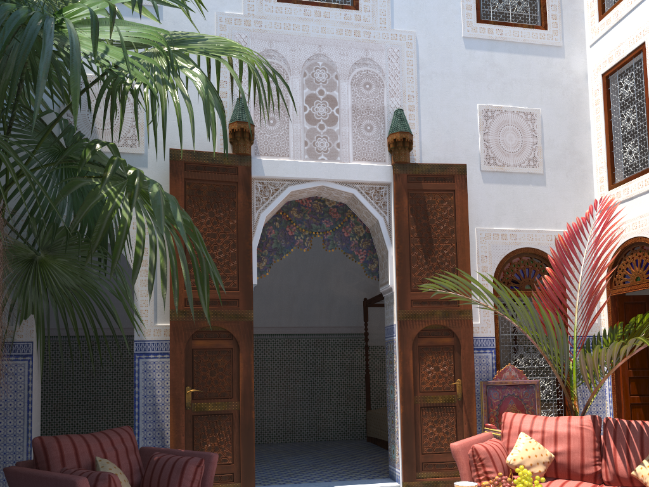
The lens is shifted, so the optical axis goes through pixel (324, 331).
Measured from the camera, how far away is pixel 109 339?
6.46 metres

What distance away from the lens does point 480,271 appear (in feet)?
14.4

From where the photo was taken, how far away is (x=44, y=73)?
1.82 m

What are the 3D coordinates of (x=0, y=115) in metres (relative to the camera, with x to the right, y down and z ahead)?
(-1.52, -1.01, 2.61)

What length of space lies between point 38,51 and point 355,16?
2.43 m

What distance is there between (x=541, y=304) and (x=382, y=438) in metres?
2.91

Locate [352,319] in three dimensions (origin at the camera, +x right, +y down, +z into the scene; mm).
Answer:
(349, -151, 7021)

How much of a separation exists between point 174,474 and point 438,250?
256cm

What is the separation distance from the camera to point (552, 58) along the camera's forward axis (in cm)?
466

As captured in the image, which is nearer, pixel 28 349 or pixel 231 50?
pixel 231 50

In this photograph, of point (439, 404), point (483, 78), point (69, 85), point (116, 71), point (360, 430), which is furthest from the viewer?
point (360, 430)

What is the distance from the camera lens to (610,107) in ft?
14.7

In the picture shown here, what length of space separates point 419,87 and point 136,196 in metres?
2.89

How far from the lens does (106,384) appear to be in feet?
21.0

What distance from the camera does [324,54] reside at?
427 centimetres

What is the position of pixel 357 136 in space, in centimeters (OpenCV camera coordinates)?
(25, -150, 427)

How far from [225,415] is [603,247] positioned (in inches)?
130

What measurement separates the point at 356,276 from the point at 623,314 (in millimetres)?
3343

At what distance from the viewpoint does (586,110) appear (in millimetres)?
4681

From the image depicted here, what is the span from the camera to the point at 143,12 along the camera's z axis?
2.54 m

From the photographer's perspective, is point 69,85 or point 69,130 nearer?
point 69,130

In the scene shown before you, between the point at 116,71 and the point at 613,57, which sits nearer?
the point at 116,71

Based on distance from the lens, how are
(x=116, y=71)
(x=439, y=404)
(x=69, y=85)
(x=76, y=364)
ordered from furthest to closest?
(x=76, y=364) → (x=439, y=404) → (x=69, y=85) → (x=116, y=71)
